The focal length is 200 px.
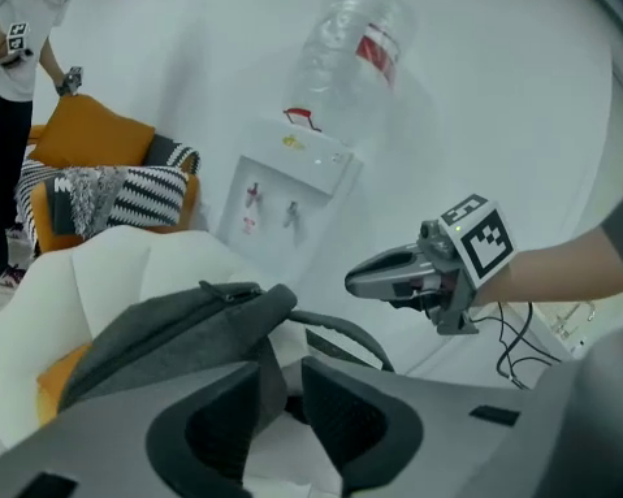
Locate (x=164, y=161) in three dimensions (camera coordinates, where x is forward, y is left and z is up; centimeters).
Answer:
(71.6, 66.7, 42.6)

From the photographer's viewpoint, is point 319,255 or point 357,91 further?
point 319,255

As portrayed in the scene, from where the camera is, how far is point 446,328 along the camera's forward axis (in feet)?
0.729

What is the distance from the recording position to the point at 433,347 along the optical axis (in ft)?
2.583

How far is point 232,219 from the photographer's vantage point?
50.6 centimetres

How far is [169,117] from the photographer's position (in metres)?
0.745

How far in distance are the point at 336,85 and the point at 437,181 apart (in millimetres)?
462

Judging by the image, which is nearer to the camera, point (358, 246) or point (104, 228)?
point (104, 228)

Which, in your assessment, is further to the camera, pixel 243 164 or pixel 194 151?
pixel 194 151

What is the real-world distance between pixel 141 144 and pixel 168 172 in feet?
1.182

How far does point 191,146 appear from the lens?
30.39 inches

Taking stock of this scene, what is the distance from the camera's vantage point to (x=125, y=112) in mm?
770

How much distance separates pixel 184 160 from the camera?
2.415ft

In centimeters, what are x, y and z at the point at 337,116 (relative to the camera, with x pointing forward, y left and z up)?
(43.7, -7.3, 32.4)

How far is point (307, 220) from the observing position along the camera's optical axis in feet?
1.507

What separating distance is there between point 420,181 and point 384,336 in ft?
2.127

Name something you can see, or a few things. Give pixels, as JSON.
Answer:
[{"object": "dark grey backpack", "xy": [190, 327]}]

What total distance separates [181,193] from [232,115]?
1.313 feet
